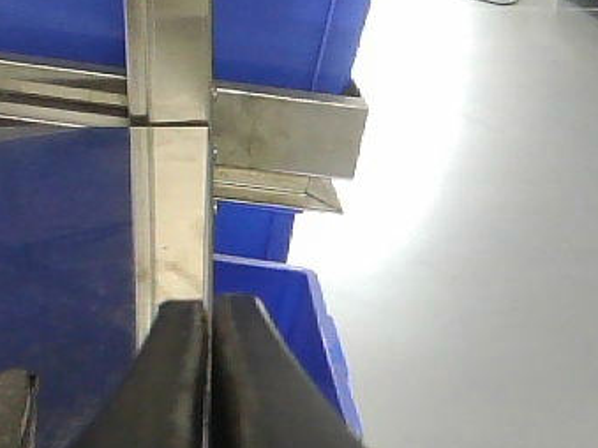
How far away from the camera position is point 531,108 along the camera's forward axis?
3404mm

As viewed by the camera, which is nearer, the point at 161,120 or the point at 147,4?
the point at 147,4

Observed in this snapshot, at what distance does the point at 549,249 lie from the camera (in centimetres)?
247.2

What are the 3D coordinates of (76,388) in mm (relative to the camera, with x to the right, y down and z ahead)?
(-97, 72, 381)

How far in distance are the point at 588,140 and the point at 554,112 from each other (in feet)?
0.869

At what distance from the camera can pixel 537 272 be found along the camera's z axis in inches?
92.86

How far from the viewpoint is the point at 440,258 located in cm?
241.1

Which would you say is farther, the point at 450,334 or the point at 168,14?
the point at 450,334

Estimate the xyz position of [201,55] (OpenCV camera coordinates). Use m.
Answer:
(-0.071, -0.124, 0.633)

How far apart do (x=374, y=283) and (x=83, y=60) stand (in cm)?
164.5

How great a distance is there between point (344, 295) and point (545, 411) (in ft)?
1.826

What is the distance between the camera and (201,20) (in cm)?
61.9

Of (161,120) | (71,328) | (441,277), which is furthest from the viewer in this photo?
(441,277)

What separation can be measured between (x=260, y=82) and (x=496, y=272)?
1708mm

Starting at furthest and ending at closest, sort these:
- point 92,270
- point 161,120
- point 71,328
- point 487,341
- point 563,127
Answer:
point 563,127 → point 487,341 → point 161,120 → point 92,270 → point 71,328

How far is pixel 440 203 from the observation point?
8.838 feet

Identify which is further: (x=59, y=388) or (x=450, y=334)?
(x=450, y=334)

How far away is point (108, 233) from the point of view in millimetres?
504

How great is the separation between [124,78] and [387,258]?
1.780 meters

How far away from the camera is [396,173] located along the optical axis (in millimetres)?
2877

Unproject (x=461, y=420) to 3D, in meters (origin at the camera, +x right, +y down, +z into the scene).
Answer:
(0.320, 0.391, 1.845)

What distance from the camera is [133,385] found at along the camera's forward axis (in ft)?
0.324

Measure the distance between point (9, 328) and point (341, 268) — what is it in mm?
1955
